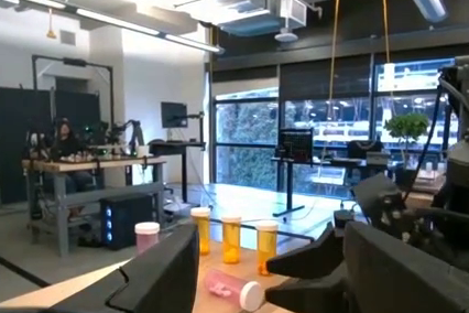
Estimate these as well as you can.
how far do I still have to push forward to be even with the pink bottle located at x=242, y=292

0.180 metres

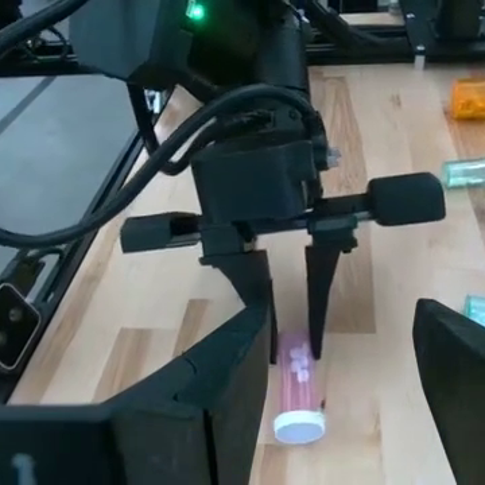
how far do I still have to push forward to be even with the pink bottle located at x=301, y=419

0.091 metres

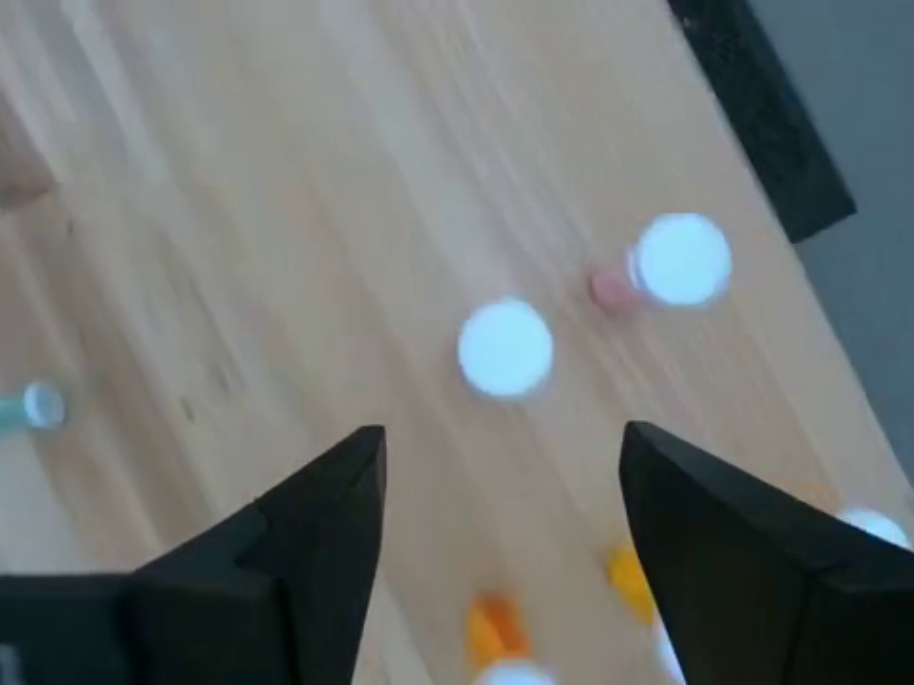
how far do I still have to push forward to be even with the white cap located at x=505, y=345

0.062 metres

